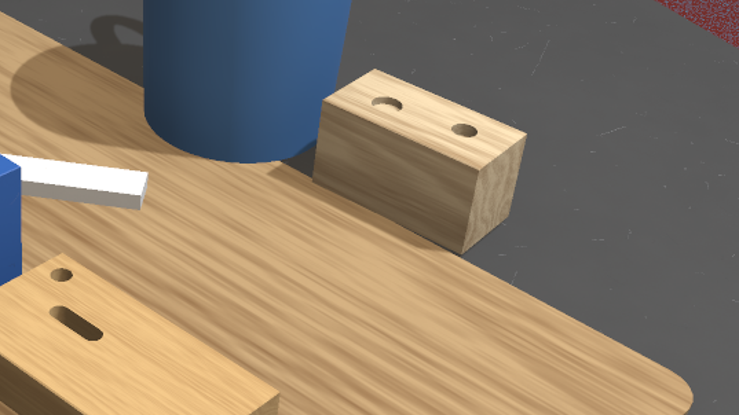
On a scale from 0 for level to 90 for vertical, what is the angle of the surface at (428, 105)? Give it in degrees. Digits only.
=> 0
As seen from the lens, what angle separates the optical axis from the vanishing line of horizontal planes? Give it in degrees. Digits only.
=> 33
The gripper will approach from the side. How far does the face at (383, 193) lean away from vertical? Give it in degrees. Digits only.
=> 0
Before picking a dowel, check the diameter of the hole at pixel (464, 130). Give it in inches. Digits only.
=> 0.4
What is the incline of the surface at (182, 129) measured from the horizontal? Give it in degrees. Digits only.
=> 87
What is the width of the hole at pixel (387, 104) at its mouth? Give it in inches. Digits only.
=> 0.5
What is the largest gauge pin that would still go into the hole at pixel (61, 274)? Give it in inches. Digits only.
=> 0.3
